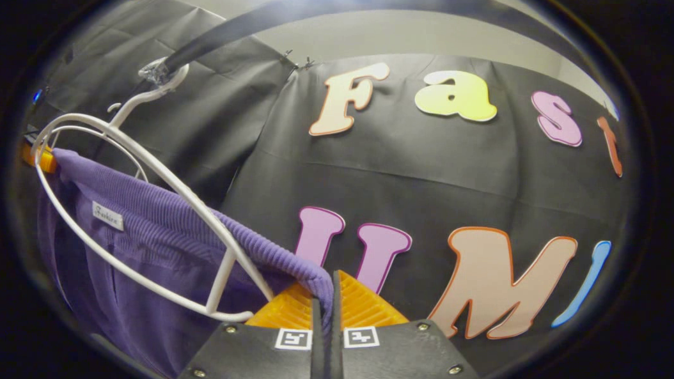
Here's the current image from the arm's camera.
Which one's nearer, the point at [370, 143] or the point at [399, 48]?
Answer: point at [370, 143]
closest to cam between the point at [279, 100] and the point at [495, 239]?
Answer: point at [495, 239]
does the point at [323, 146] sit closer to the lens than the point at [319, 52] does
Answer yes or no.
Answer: yes
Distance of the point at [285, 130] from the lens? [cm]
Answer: 68.1
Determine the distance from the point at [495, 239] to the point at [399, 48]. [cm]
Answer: 85.9
